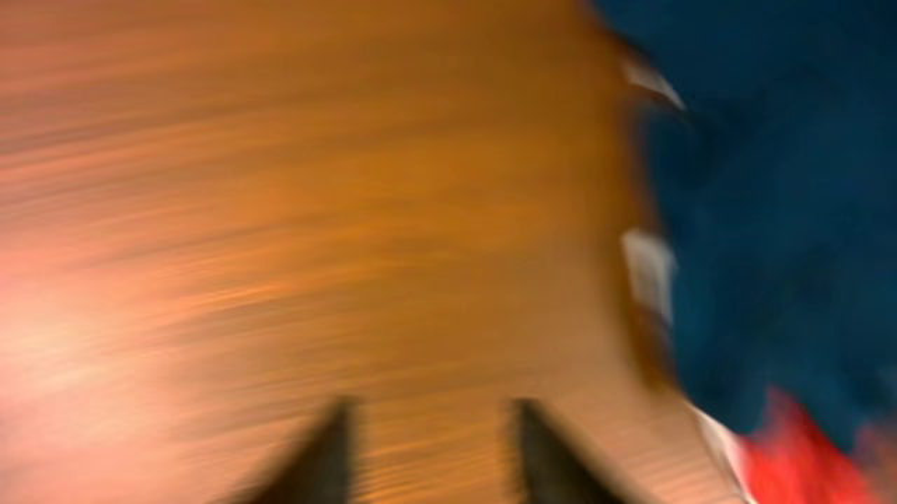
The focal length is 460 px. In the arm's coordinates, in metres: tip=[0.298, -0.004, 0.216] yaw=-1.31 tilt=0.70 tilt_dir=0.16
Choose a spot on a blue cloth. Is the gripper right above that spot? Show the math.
Blue cloth: pixel (771, 161)
Where the gripper would land: (418, 389)
Offset right in the image ≈ 0.257 m
Offset up in the image ≈ 0.162 m
Image right, in the arm's axes = (cos(yaw), sin(yaw)) = (cos(-1.31), sin(-1.31)) = (0.258, -0.966)
Image up, in the arm's axes = (-sin(yaw), cos(yaw)) = (0.966, 0.258)
Move = offset right × image right + offset up × image up = 0.257 × (0.258, -0.966) + 0.162 × (0.966, 0.258) = (0.223, -0.206) m
Goal = tip + move = (0.298, -0.004) + (0.223, -0.206) = (0.521, -0.210) m
Length of the move = √(0.223² + (-0.206)²) = 0.304 m
Lined up (within 0.02 m)? 0.304 ≥ 0.02, so no
